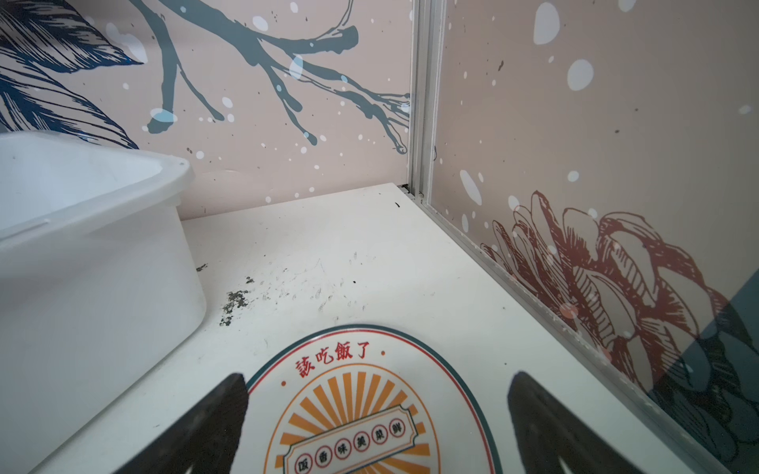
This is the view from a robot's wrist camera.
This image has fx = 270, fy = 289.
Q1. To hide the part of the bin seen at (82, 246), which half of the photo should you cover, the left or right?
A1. Left

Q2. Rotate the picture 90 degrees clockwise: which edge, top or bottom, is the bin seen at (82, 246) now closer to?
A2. Top

